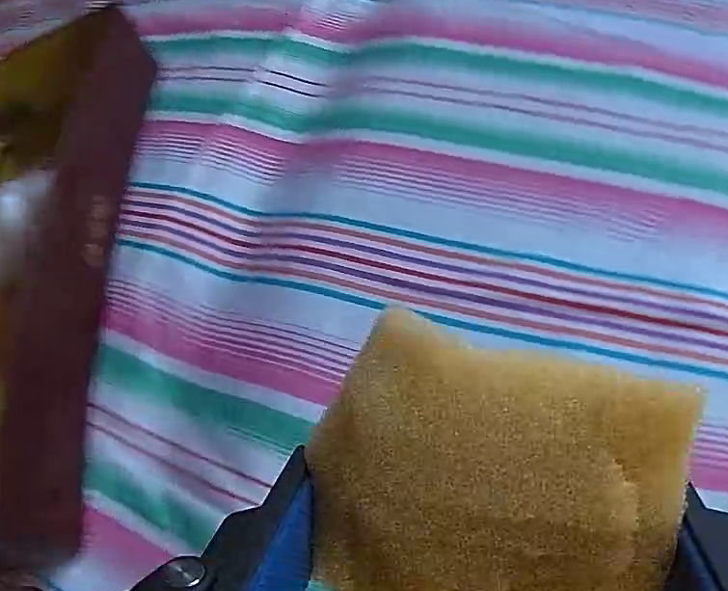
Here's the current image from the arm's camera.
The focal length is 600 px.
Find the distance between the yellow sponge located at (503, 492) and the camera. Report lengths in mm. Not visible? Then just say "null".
89 mm

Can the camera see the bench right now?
no

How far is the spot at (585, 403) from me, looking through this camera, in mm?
88 mm

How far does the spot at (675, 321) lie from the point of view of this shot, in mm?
185 mm

